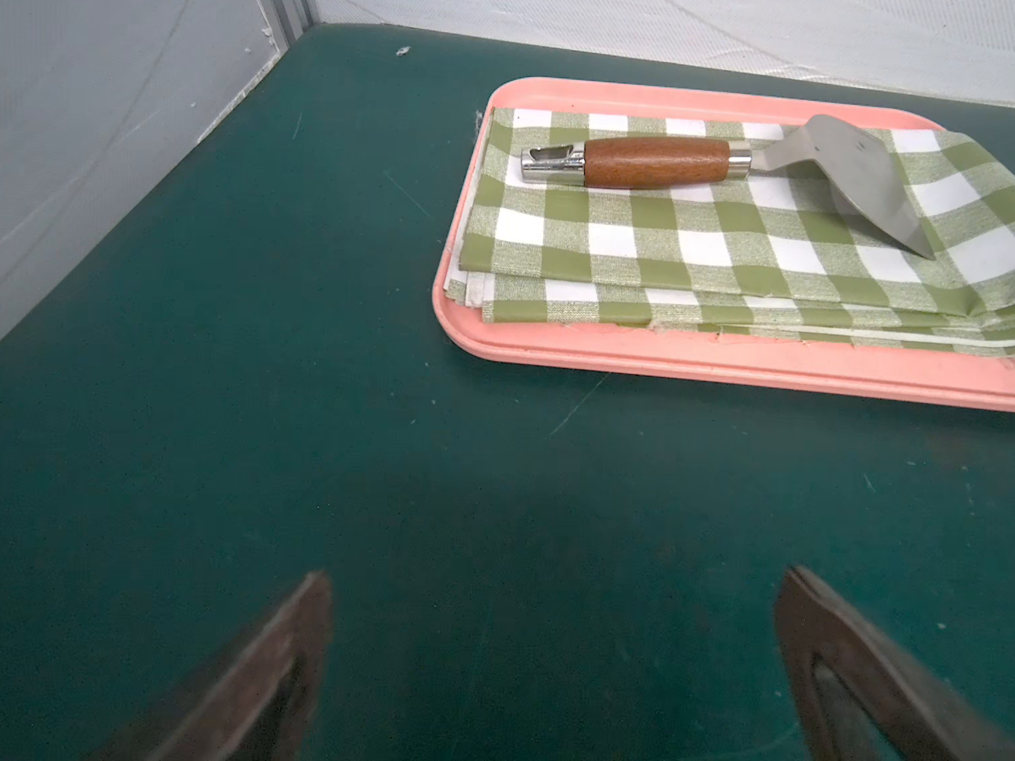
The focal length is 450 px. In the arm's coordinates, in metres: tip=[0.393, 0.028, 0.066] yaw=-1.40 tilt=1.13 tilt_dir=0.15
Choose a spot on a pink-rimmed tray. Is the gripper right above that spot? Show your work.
Pink-rimmed tray: pixel (783, 372)
Where the gripper would land: (545, 640)
Offset right in the image: about 0.101 m
Offset up in the image: about 0.091 m
Image right, in the arm's axes = (cos(yaw), sin(yaw)) = (cos(-1.40), sin(-1.40)) = (0.170, -0.985)
Image up, in the arm's axes = (-sin(yaw), cos(yaw)) = (0.985, 0.170)
Move = offset right * image right + offset up * image up = 0.101 * (0.170, -0.985) + 0.091 * (0.985, 0.170) = (0.107, -0.084) m
New position = tip + move = (0.393, 0.028) + (0.107, -0.084) = (0.500, -0.056) m
Distance to move = sqrt(0.107^2 + (-0.084)^2) = 0.136 m
Lined up (within 0.02 m)? 0.136 >= 0.02, so no
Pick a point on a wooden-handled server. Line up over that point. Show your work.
Wooden-handled server: pixel (655, 160)
Where the gripper would land: (545, 640)
Offset right in the image: about 0.055 m
Offset up in the image: about 0.199 m
Image right, in the arm's axes = (cos(yaw), sin(yaw)) = (cos(-1.40), sin(-1.40)) = (0.170, -0.985)
Image up, in the arm's axes = (-sin(yaw), cos(yaw)) = (0.985, 0.170)
Move = offset right * image right + offset up * image up = 0.055 * (0.170, -0.985) + 0.199 * (0.985, 0.170) = (0.205, -0.020) m
New position = tip + move = (0.393, 0.028) + (0.205, -0.020) = (0.598, 0.008) m
Distance to move = sqrt(0.205^2 + (-0.020)^2) = 0.206 m
Already lined up (within 0.02 m)? 0.206 >= 0.02, so no
